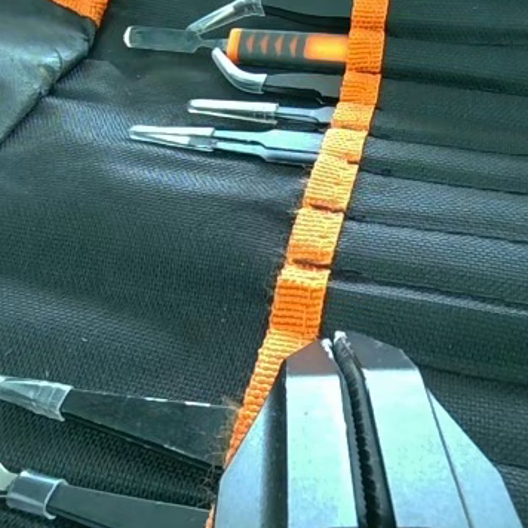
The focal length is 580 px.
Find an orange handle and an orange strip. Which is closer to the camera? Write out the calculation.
Orange handle: pixel (260, 48), depth: about 16.2 cm
Orange strip: pixel (297, 304), depth: about 11.6 cm
Compare the depths: 11.6 < 16.2
Answer: orange strip
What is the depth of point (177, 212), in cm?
13.2
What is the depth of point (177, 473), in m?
0.099
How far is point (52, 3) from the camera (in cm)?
17.6
